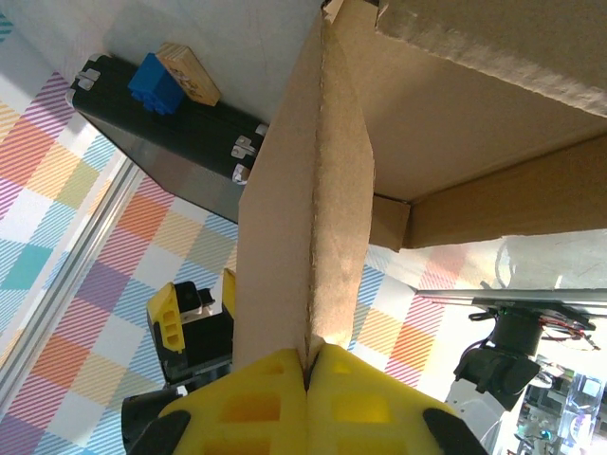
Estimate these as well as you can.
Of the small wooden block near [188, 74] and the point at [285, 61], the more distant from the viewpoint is the small wooden block near [188, 74].
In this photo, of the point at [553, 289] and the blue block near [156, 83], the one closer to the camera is the blue block near [156, 83].
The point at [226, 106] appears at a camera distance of 14.4 inches.
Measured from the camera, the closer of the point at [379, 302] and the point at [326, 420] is the point at [326, 420].
